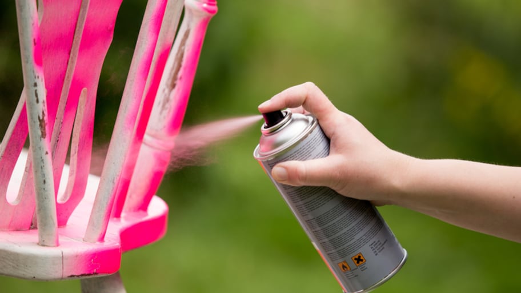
What would you say the width of the spray paint can at (329, 209) is? ~59 millimetres
Along whichever side is longest, how long is the spray paint can at (329, 209)? ~180 millimetres
